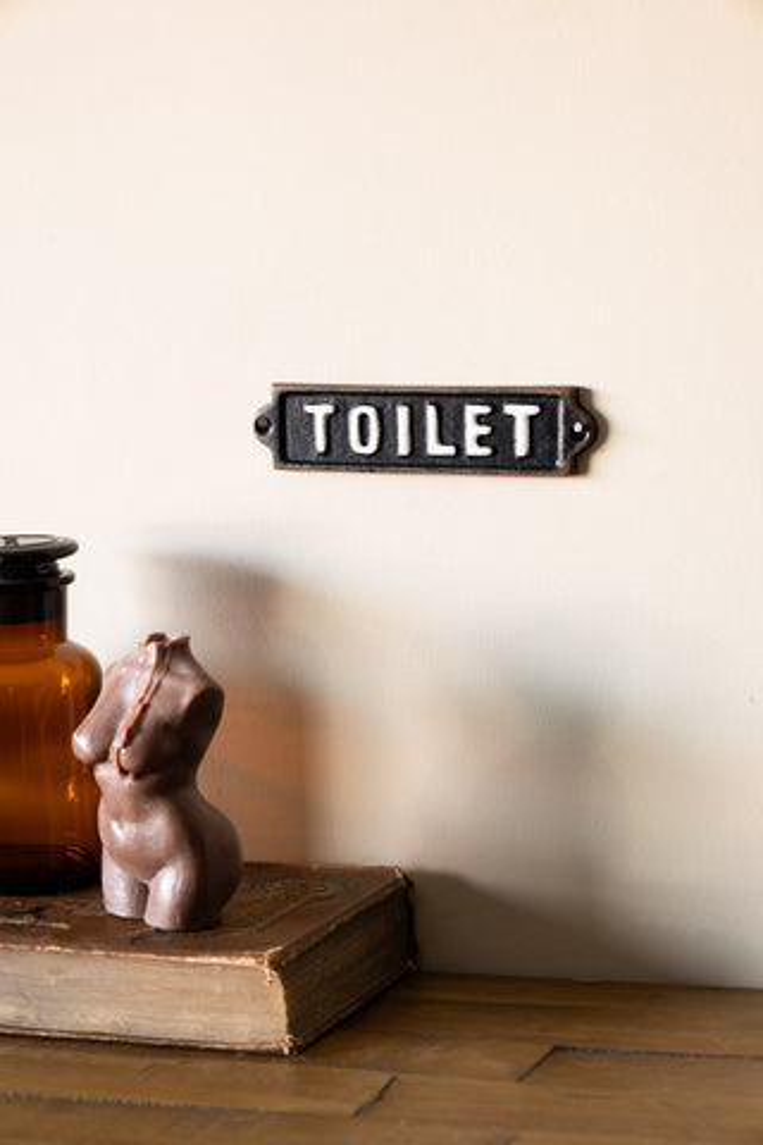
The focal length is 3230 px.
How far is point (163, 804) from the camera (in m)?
1.461
